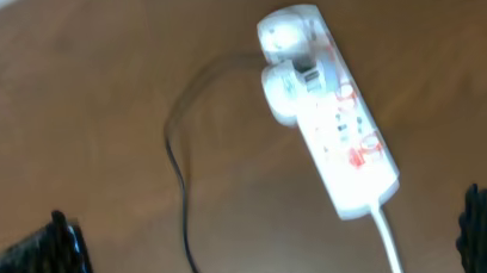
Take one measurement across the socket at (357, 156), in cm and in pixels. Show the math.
Real span ≈ 6.8 cm
Opposite edges: (319, 176), (385, 143)
Span in the image = √((385 - 319)² + (176 - 143)²) = 74 px
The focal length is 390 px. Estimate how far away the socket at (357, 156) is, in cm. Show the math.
Depth = focal length × real span / span in the image = 390 × 6.8 / 74 = 35.8 cm
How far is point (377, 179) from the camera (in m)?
0.354
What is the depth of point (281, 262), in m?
0.386
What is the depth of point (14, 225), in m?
0.464
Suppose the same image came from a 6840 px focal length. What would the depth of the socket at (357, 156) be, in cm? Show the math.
Depth = focal length × real span / span in the image = 6840 × 6.8 / 74 = 628.5 cm
